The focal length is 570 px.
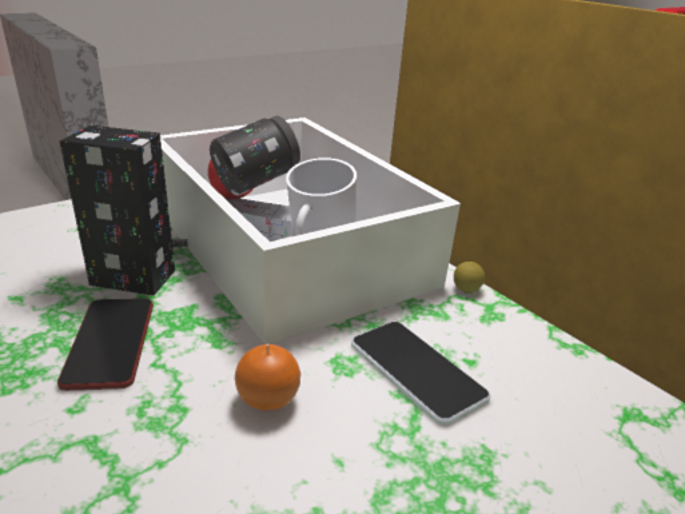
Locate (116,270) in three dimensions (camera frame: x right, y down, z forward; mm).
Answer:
(-272, 16, 674)

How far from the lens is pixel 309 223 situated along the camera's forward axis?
2.286 ft

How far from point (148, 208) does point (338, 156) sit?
329mm

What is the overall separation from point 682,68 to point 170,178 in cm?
72.3

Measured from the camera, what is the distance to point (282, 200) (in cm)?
94.3

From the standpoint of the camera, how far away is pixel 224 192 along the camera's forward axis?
2.692 feet

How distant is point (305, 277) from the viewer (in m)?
0.601

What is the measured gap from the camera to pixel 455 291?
73.7 cm

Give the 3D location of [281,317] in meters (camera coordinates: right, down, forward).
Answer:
(-0.067, 0.065, 0.609)

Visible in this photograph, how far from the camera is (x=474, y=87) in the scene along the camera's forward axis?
1087 mm

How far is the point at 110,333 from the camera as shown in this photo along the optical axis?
0.604m

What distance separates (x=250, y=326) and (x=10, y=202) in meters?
2.221

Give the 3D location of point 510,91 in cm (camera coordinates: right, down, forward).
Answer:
(29.9, -29.4, 102.7)

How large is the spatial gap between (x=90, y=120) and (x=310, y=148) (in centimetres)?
149.1

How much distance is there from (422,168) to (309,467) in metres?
0.885

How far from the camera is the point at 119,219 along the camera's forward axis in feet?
2.093

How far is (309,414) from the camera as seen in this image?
0.531 metres

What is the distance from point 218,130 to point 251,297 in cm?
36.2
